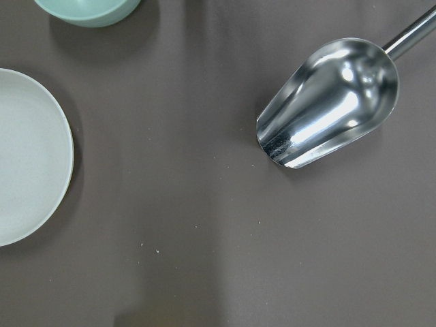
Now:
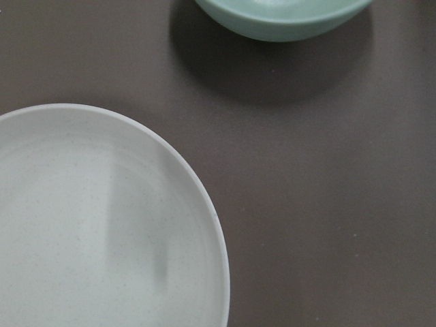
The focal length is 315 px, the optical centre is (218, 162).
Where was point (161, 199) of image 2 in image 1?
[48, 117]
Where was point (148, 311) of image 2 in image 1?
[44, 175]
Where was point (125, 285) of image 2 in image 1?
[31, 162]
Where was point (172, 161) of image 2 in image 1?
[47, 94]
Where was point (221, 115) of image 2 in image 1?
[79, 70]
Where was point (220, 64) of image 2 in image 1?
[78, 41]
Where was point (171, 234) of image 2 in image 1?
[53, 134]
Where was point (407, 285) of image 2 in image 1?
[175, 152]
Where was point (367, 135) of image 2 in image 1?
[156, 75]
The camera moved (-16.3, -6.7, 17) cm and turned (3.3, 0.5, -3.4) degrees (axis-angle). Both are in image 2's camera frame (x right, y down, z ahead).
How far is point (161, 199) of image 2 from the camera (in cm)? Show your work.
Same point in image 1: (48, 117)
Lens distortion: small
With the camera's turn undone = (48, 117) rotated by (-3.3, -0.5, 3.4) degrees = (48, 125)
Parallax in x = 48 - 161 = -113 px
Pixels from centre = 48 - 218 = -170 px
Depth = (focal length * move right - pixels from centre * move ahead) / parallax = (315 * (-16.3) - (-170) * 17) / (-113) = (-5134.5 - (-2890)) / (-113) = -2244.5 / (-113) = 19.9 cm
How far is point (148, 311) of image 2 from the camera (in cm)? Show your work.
Same point in image 1: (44, 175)
Lens distortion: small
With the camera's turn undone = (44, 175) rotated by (-3.3, -0.5, 3.4) degrees = (39, 183)
Parallax in y = 183 - 311 = -128 px
Pixels from centre = 183 - 162 = 21 px
Depth = (focal length * move down - pixels from centre * move ahead) / parallax = (315 * (-6.7) - 21 * 17) / (-128) = (-2110.5 - 357) / (-128) = -2467.5 / (-128) = 19.3 cm
